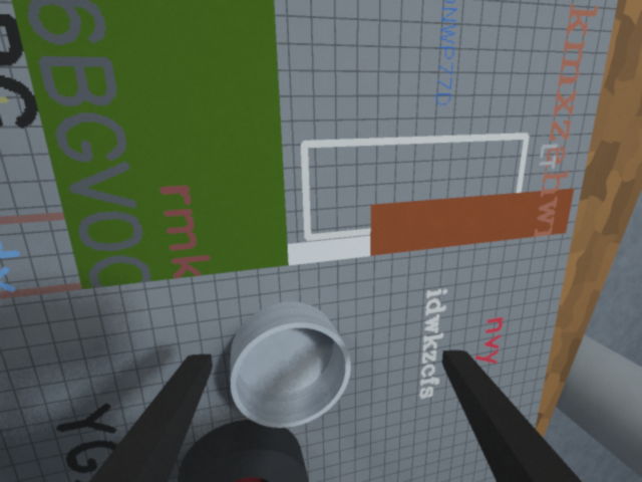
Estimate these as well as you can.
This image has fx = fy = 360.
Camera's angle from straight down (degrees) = 22
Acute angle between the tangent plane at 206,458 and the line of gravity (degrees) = 1
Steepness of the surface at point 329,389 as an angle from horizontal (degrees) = 89
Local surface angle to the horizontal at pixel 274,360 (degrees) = 0
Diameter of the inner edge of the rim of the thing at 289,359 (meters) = 0.05
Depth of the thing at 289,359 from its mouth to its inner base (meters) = 0.02
